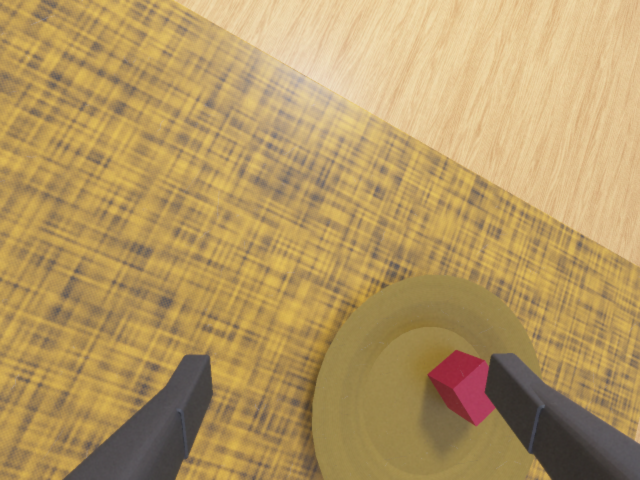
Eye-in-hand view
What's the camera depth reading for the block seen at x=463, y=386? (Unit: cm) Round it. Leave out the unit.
24

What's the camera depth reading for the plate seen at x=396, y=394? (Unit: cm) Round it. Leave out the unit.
27

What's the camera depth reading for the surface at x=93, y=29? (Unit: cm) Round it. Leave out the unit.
24

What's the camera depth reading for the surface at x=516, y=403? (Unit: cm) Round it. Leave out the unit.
10

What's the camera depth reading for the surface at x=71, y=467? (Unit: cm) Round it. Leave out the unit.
21

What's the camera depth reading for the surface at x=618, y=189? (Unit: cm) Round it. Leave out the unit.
134

